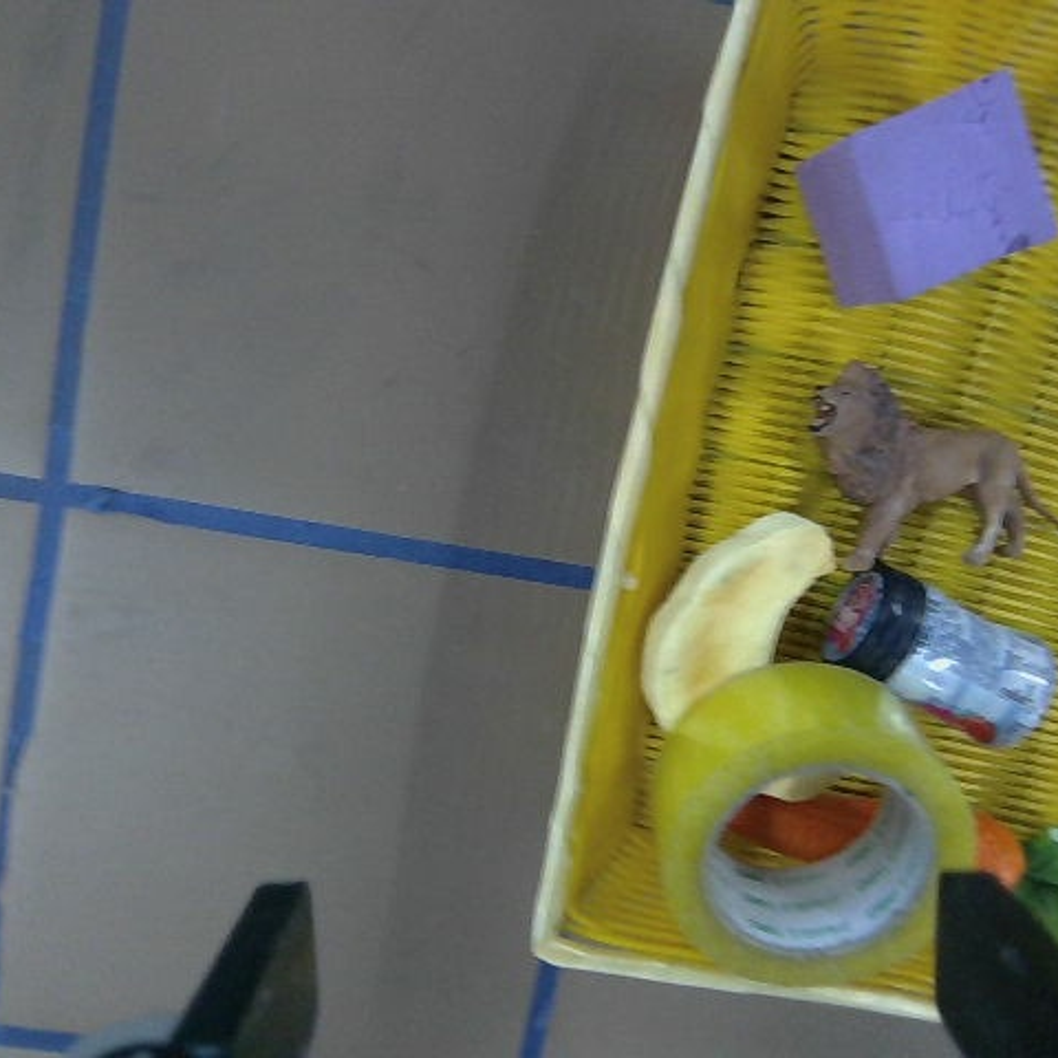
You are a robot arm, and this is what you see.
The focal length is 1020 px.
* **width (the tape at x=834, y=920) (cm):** 10.8
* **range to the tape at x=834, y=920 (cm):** 38.5
